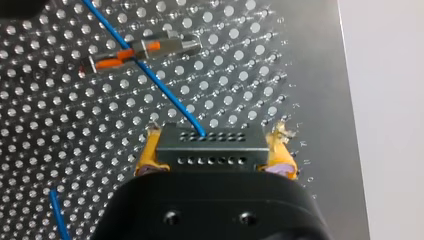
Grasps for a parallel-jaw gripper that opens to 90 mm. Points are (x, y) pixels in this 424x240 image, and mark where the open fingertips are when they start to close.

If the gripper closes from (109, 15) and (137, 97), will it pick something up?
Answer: Yes

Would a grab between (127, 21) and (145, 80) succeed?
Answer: Yes

